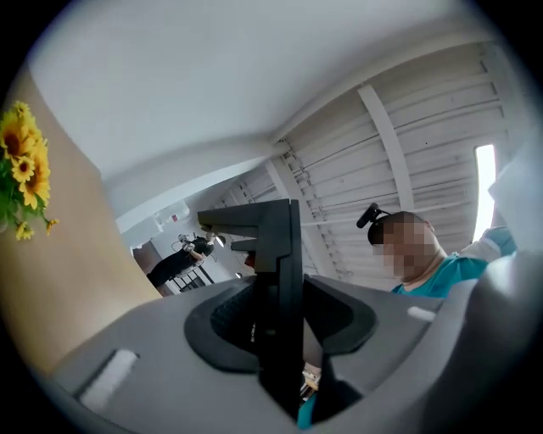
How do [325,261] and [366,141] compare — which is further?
[325,261]

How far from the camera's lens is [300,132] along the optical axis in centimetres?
171.5

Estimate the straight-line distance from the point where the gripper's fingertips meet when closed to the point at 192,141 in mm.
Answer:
1243

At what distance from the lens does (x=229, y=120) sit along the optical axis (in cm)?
89.4

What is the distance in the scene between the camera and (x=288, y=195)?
80.28 inches

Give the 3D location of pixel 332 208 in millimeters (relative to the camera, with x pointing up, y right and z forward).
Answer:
(103, 970, 2014)

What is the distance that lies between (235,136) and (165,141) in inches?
28.52

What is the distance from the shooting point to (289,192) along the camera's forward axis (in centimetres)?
205.7

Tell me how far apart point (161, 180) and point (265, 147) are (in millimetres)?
1322

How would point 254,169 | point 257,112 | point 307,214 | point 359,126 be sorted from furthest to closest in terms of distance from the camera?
point 254,169 > point 307,214 > point 359,126 > point 257,112

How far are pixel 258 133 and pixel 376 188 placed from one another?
5.480 ft

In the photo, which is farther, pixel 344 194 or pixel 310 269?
pixel 310 269

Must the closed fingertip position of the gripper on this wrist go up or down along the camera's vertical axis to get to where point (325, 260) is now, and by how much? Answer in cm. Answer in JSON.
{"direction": "down", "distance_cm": 90.2}

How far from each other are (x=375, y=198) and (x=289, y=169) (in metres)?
1.43

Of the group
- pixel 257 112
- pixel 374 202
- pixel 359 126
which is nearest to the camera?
pixel 257 112

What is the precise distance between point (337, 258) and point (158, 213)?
3.18 metres

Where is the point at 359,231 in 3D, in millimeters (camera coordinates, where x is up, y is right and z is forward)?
(-290, 1406, 1867)

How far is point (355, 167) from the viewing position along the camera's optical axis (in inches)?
58.00

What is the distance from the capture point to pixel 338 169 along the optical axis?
5.431 ft

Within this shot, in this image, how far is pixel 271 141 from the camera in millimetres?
1667

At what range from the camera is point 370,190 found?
1.48 m

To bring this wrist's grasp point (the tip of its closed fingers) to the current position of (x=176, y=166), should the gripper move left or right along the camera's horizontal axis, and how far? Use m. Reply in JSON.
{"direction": "left", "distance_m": 0.891}

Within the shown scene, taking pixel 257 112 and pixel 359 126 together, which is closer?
pixel 257 112

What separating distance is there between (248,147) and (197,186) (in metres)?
0.77

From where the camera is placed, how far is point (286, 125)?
4.568ft

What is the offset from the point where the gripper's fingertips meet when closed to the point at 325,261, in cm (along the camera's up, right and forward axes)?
(-92.0, 105.2, 232.6)

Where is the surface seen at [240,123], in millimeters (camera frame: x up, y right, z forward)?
(837, -304, 1011)
